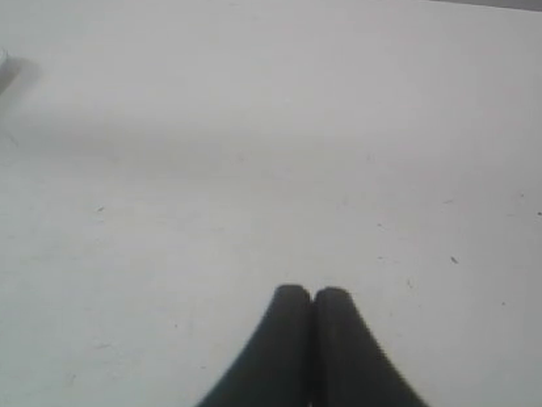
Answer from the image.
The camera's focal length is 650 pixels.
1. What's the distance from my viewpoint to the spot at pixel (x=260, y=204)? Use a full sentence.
The distance from the camera to the spot at pixel (x=260, y=204) is 16.1 in.
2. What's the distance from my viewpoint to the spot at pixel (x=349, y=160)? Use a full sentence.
The distance from the camera to the spot at pixel (x=349, y=160) is 17.6 in.
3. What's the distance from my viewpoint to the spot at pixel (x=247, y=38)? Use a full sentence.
The distance from the camera to the spot at pixel (x=247, y=38) is 23.5 in.
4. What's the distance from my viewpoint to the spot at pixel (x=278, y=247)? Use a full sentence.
The distance from the camera to the spot at pixel (x=278, y=247) is 14.9 in.
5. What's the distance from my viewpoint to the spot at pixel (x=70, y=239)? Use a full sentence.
The distance from the camera to the spot at pixel (x=70, y=239) is 14.9 in.
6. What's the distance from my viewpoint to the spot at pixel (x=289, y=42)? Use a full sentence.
The distance from the camera to the spot at pixel (x=289, y=42) is 23.4 in.
